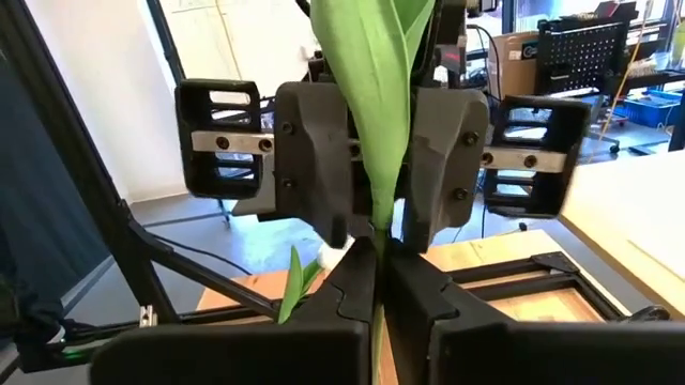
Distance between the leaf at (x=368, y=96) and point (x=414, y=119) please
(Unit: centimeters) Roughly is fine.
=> 4 cm.
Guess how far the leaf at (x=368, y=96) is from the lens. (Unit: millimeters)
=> 96 mm.
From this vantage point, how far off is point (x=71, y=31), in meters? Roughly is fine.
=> 2.66 m.
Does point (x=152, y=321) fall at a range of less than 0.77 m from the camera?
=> Yes.
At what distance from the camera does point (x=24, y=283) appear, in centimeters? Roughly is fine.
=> 58 cm.
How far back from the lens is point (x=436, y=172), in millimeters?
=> 102 mm.
